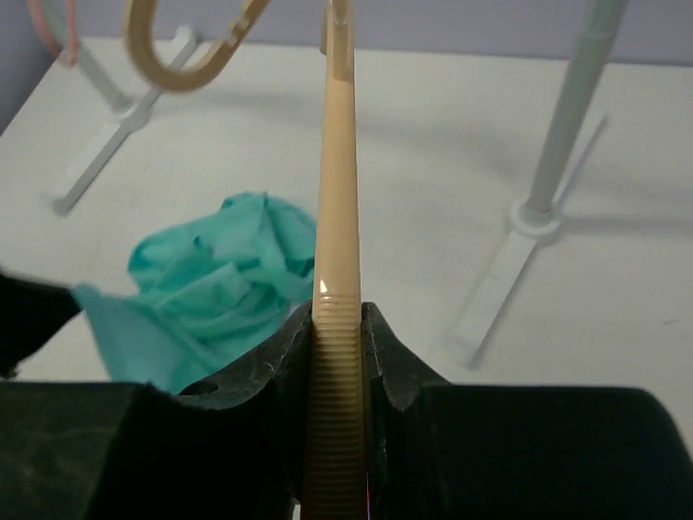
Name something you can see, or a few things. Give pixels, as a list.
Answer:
- hanger [336,217]

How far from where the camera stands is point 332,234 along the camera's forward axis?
5.11 inches

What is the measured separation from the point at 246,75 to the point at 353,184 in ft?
2.04

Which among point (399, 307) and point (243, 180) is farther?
point (243, 180)

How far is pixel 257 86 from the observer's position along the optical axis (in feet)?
2.17

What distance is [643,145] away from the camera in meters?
0.52

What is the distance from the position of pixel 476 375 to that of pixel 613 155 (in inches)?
12.82

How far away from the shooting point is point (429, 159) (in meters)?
0.56

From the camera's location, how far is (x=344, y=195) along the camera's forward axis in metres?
0.14

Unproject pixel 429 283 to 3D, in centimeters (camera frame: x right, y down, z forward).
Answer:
(8.3, 3.0, 48.3)

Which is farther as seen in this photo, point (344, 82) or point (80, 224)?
point (80, 224)

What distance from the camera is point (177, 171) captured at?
60.8cm

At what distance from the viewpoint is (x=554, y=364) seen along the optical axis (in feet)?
1.40

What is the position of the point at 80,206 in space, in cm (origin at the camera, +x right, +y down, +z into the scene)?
(-39.7, -7.3, 60.6)

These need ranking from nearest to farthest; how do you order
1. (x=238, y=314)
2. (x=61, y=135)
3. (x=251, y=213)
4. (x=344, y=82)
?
(x=344, y=82) → (x=238, y=314) → (x=251, y=213) → (x=61, y=135)

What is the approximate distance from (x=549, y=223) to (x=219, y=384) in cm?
45.7

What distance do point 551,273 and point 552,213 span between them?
66 mm

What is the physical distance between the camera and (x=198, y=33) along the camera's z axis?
0.72 metres
